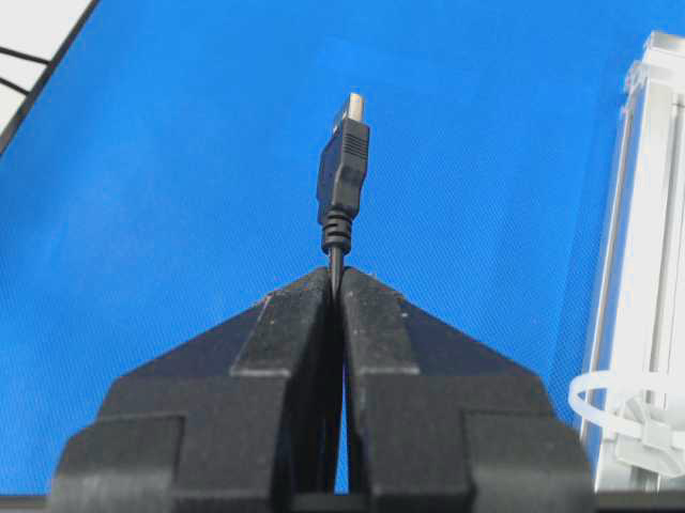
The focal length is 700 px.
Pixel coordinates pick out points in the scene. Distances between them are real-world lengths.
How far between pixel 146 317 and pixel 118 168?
6.9 cm

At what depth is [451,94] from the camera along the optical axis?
304 millimetres

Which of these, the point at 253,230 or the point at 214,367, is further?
the point at 253,230

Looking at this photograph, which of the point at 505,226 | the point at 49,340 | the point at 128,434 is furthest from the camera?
the point at 505,226

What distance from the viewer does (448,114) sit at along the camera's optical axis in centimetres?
29.9

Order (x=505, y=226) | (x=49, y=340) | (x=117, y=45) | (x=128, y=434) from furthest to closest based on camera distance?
(x=117, y=45) > (x=505, y=226) > (x=49, y=340) > (x=128, y=434)

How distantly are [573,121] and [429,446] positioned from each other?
10.28 inches

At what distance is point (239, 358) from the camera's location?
3.47 inches

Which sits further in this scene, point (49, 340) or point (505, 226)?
point (505, 226)

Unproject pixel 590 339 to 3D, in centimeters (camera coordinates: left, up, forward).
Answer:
(-9.0, -2.6, 24.8)

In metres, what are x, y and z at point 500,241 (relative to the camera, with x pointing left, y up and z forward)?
(-0.063, 0.010, 0.272)

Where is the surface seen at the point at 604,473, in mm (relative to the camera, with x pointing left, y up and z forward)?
(-79, -62, 207)

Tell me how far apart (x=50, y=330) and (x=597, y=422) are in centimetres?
18.8

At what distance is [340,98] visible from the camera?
302 millimetres

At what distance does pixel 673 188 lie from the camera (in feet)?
0.853

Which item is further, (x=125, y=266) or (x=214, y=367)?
(x=125, y=266)

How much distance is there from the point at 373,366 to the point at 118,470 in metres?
0.033

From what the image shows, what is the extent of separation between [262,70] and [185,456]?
0.872ft

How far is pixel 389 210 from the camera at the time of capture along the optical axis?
27.7 centimetres

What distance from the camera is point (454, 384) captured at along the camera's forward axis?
7.8cm

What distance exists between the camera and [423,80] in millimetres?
308

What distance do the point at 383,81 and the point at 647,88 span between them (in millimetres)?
107

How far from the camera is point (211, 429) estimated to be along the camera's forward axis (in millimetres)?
69
